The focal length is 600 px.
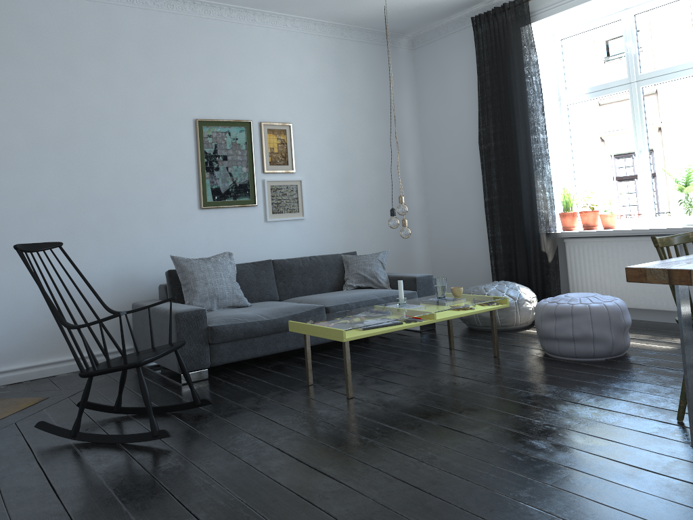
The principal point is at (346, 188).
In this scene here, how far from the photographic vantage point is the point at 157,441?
114 inches

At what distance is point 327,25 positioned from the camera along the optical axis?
6270mm

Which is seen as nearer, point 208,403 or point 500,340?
point 208,403

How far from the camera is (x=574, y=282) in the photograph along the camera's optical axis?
5.41 m

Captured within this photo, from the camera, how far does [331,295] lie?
5032 millimetres

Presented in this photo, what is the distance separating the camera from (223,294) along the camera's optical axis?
4.62 metres

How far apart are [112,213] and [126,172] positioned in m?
0.36

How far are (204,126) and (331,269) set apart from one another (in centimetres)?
176

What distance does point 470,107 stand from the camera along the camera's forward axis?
6346 millimetres

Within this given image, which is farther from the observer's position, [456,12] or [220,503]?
[456,12]

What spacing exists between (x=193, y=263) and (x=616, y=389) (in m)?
3.07

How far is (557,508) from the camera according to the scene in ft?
6.42

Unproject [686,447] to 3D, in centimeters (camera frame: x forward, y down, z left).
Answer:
(236, 102, -135)

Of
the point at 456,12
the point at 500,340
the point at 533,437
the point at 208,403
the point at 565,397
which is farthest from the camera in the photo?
the point at 456,12

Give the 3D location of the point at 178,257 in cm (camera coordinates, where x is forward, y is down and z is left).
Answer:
(467, 54, 132)

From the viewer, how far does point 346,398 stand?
133 inches

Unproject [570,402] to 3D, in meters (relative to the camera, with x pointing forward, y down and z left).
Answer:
(3.03, 1.08, -1.14)

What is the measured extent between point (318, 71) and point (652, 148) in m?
3.26

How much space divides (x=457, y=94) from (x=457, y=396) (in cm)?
393

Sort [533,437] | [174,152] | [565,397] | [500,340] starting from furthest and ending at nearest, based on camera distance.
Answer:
[174,152]
[500,340]
[565,397]
[533,437]

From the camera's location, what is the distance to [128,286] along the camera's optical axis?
491cm

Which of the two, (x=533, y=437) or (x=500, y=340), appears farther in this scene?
(x=500, y=340)

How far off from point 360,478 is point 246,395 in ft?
4.75
